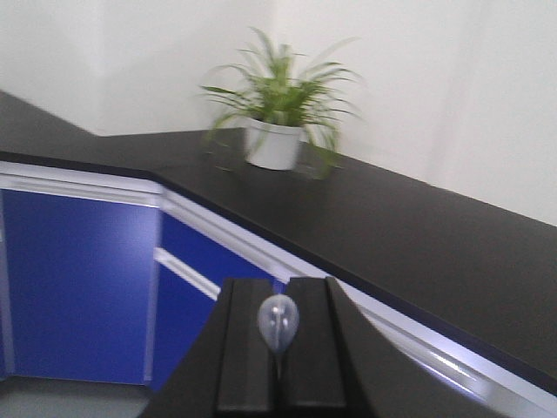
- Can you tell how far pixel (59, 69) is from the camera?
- 1.225 meters
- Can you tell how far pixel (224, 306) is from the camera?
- 0.104 meters
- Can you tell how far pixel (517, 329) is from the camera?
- 0.653 meters
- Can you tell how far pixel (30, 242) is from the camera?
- 1.063 meters
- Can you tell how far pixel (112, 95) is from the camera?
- 1.243 meters
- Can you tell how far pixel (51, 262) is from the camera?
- 1.085 meters
